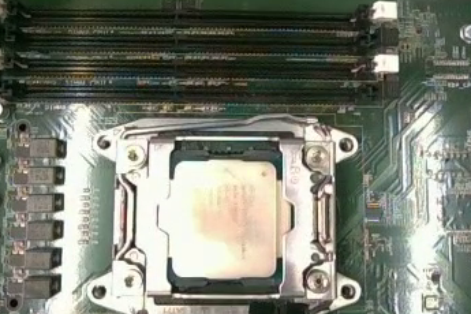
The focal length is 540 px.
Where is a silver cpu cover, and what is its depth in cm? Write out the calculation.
Location: (224, 202)
Endpoints: (113, 219), (333, 215)
Size in the image = sqrt((333 - 113)**2 + (219 - 215)**2) = 220 px
Actual size ~ 8.2 cm
Depth = focal length * actual size / size in the image = 540 * 8.2 / 220 = 20.1 cm
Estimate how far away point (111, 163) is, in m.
0.209
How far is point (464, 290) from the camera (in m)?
0.208
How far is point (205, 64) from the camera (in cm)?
21.3
